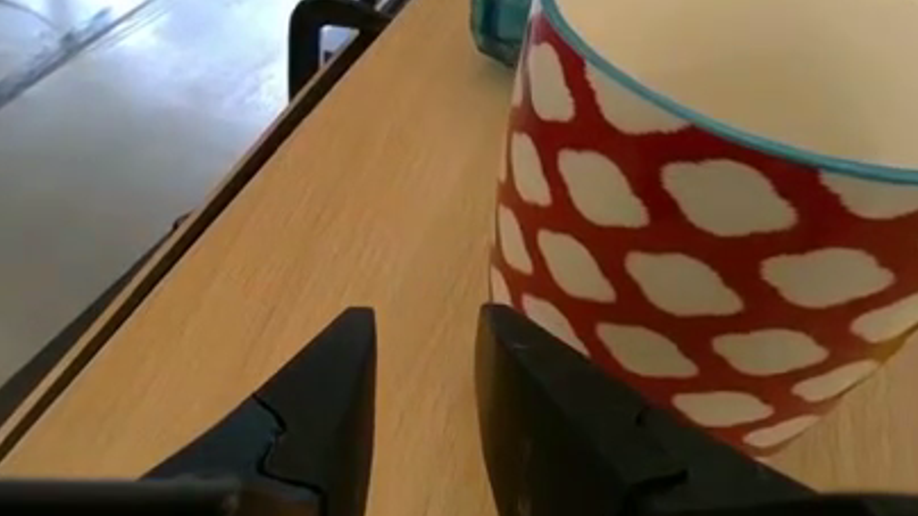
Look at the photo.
### whats the distance gripper tips -> the red-and-white patterned mug near (791,51)
I estimate 0.091 m.

